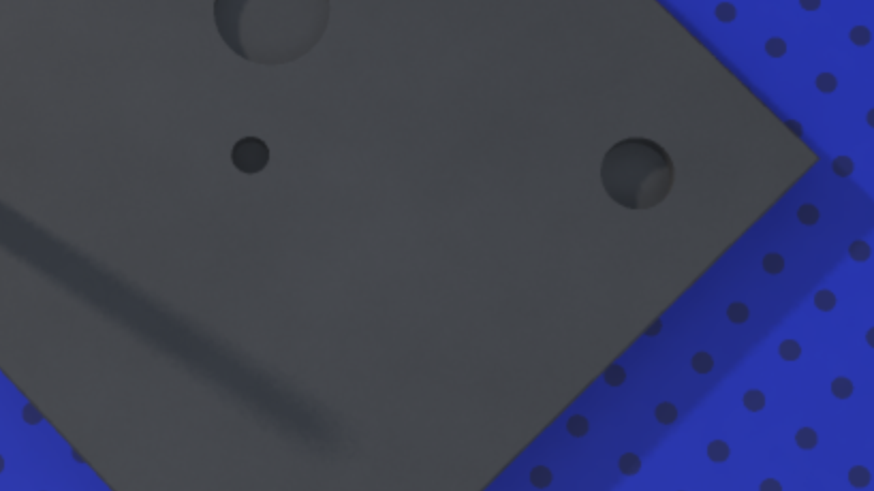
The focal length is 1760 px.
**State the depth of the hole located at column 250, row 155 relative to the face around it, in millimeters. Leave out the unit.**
4

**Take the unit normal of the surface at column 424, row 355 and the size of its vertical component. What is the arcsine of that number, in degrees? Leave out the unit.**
90

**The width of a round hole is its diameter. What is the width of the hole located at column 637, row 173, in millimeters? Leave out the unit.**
13

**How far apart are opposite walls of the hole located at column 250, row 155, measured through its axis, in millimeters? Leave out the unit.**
7

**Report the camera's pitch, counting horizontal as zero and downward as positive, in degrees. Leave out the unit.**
80

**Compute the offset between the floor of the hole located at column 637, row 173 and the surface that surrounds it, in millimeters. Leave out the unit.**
5

